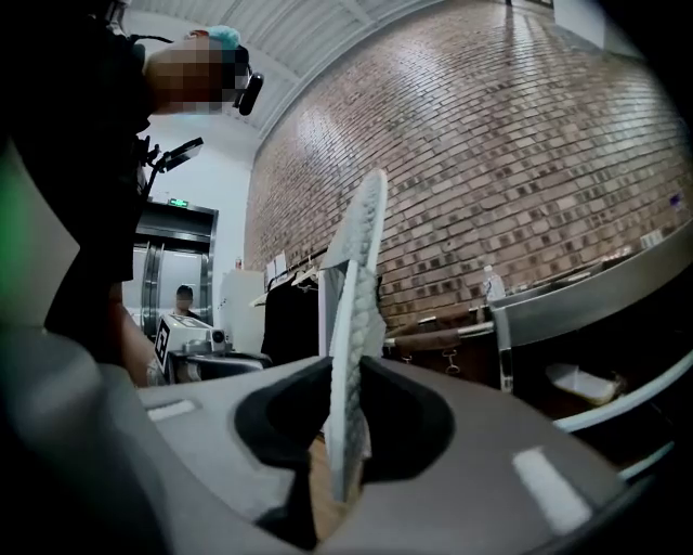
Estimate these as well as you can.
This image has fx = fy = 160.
What depth does the camera see point (361,171) at?

roughly 1.06 metres

So how far away from us is point (201,306) in this picture?

roughly 2.01 metres

Looking at this photo, what's the depth of point (225,221)?

roughly 2.42 metres

What's the distance to point (454,178) from the camera position?

roughly 0.68 metres

How much distance lies between point (361,171) and point (225,221), point to point?

roughly 2.65 metres

Which is closer: point (235,235), point (326,324)?

point (326,324)

I want to know how far point (255,259) is from the camera.

roughly 2.19 metres

